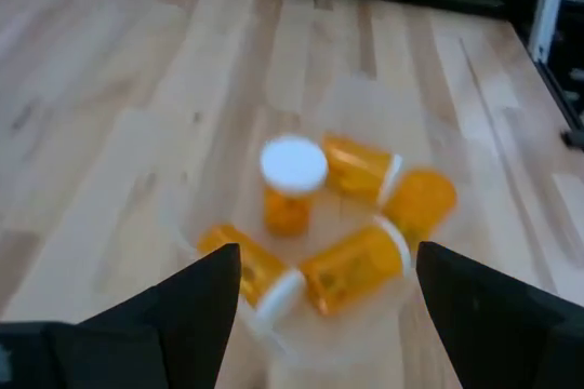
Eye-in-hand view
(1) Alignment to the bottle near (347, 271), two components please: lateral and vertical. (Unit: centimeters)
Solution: right 2.0 cm, down 6.7 cm
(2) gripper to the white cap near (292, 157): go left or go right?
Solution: left
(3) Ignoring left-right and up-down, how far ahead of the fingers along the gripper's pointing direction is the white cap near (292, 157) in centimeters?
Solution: 14.0 cm
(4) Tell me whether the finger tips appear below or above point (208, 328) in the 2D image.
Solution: above
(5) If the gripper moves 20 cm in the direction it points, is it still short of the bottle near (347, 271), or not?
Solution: no
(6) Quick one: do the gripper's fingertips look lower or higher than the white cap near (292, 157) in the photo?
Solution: lower
